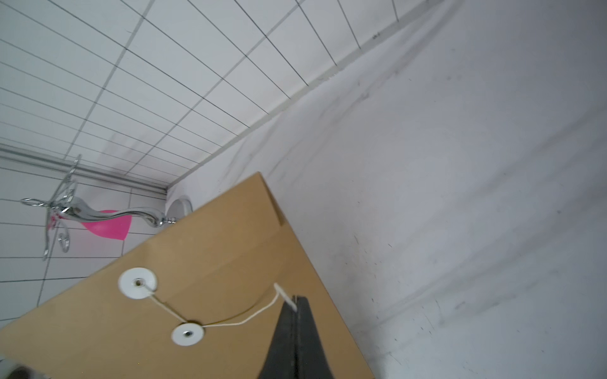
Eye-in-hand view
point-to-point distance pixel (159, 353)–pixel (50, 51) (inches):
21.1
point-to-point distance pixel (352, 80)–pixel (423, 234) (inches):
12.1
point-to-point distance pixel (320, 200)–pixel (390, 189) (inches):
5.1
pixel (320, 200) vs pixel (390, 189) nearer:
pixel (390, 189)
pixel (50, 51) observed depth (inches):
15.2
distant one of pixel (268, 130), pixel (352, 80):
pixel (268, 130)
